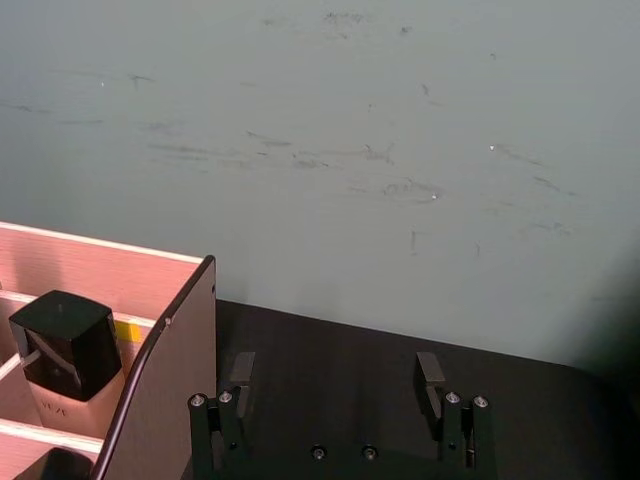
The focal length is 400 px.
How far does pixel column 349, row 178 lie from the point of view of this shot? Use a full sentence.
Pixel column 349, row 178 has a depth from the camera of 36.3 cm.
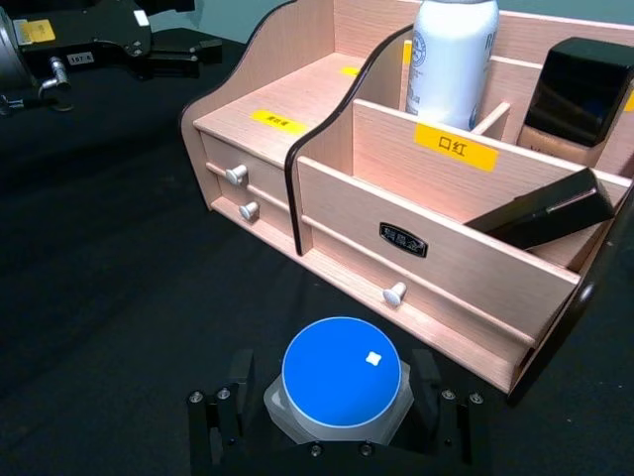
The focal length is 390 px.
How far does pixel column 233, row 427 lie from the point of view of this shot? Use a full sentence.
Pixel column 233, row 427 has a depth from the camera of 12.4 cm.
